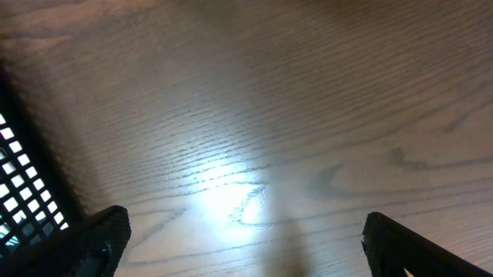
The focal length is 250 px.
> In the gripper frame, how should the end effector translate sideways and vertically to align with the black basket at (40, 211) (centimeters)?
left 17.6, down 7.5
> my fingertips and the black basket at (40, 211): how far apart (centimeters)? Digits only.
21.3
